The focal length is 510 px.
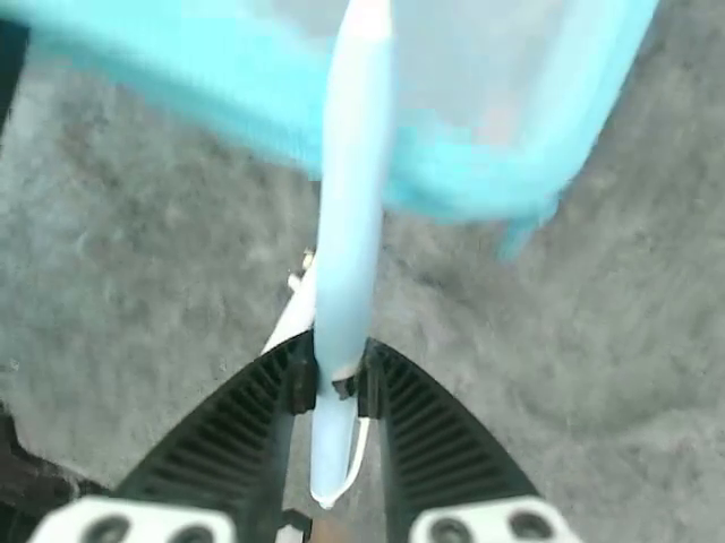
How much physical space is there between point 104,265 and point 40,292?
3.3cm

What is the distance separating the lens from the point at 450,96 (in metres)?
0.179

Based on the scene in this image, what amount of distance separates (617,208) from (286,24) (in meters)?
0.138

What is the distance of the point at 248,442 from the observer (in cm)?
9.2

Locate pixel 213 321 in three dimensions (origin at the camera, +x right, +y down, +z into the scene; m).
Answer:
(-0.062, 0.024, 0.220)

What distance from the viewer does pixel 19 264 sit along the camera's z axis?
0.210m

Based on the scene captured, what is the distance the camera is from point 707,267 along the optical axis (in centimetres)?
20.7

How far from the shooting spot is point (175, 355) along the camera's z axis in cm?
22.8

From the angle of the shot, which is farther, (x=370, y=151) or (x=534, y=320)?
(x=534, y=320)

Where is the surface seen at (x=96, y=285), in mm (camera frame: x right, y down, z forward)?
(-108, 8, 214)

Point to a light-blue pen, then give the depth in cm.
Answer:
(352,170), 9.9 cm

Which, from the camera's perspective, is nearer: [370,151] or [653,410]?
[370,151]

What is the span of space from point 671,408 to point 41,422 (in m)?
0.296

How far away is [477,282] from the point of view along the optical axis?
0.211 m

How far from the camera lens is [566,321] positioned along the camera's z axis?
218 millimetres

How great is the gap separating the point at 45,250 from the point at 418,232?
0.489ft

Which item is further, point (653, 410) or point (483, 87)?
point (653, 410)

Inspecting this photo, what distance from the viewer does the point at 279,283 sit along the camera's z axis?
0.211 m
